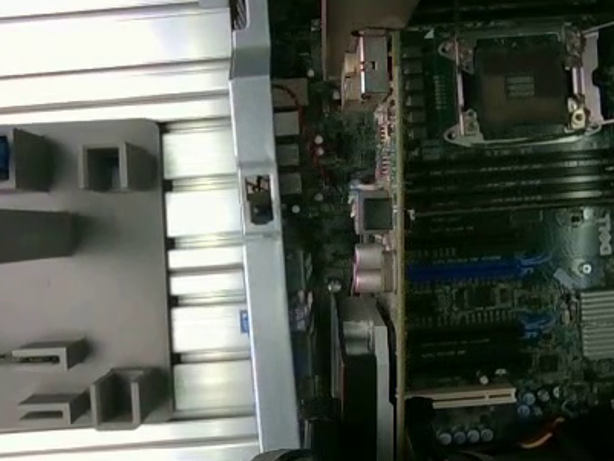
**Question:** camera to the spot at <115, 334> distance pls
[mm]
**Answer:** 417 mm

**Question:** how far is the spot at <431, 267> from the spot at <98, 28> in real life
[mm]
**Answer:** 277 mm

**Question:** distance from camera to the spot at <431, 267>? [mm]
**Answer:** 389 mm

